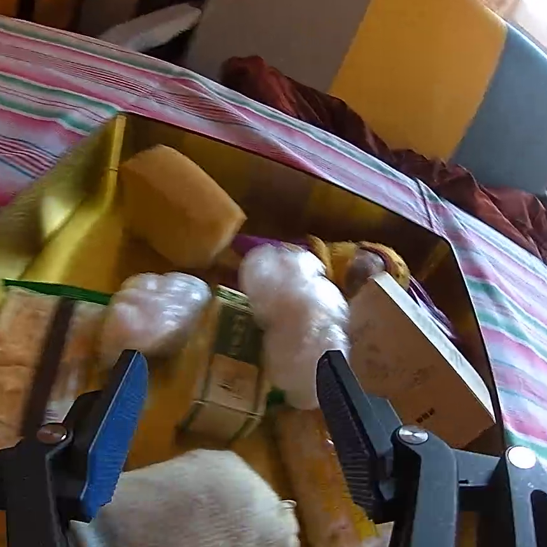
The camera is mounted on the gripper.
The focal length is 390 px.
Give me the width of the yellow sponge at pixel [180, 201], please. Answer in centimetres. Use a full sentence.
In reality, the yellow sponge at pixel [180, 201] is 7.8 centimetres wide.
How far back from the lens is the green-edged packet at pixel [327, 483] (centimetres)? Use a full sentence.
In camera coordinates, the green-edged packet at pixel [327, 483] has a depth of 14.4 centimetres.
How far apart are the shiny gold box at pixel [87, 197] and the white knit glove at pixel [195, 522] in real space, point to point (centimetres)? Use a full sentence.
Measured in 3D, the distance from the shiny gold box at pixel [87, 197] to the white knit glove at pixel [195, 522] is 21.5 centimetres.
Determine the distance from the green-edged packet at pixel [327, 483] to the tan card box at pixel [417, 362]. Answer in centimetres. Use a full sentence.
The distance of the green-edged packet at pixel [327, 483] from the tan card box at pixel [417, 362] is about 6.8 centimetres.
